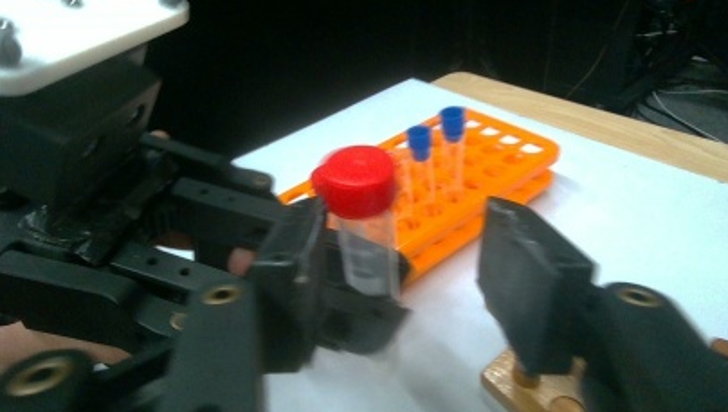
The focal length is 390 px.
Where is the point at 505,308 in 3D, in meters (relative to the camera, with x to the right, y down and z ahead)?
(0.033, 0.024, 0.091)

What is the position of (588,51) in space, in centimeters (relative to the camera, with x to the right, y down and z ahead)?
(76.7, -53.0, 133.0)

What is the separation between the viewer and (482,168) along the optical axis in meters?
0.317

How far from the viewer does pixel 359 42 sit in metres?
1.279

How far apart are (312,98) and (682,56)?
1596 mm

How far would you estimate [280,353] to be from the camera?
0.081 metres

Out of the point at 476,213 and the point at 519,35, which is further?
the point at 519,35

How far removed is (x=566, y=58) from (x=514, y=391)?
4.845ft

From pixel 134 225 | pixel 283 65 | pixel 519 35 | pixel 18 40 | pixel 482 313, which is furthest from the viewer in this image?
pixel 519 35

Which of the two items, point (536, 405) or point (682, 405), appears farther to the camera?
point (536, 405)

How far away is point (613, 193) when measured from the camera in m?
0.335

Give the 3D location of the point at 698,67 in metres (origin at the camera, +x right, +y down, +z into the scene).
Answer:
(1.458, -0.605, 1.698)

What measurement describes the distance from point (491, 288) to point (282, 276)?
0.053m

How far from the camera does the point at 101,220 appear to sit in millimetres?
125

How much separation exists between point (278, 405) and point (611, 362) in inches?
8.89

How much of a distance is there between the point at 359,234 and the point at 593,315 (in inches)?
2.41

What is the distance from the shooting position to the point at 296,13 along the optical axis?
108.1cm

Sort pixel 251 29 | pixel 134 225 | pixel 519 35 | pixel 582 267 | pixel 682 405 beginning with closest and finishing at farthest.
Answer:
1. pixel 682 405
2. pixel 582 267
3. pixel 134 225
4. pixel 251 29
5. pixel 519 35

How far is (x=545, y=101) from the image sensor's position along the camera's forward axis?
20.20 inches

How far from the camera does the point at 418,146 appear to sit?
250 millimetres

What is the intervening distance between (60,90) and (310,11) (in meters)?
1.130

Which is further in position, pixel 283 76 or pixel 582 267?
pixel 283 76

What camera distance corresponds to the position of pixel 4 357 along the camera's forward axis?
0.407ft
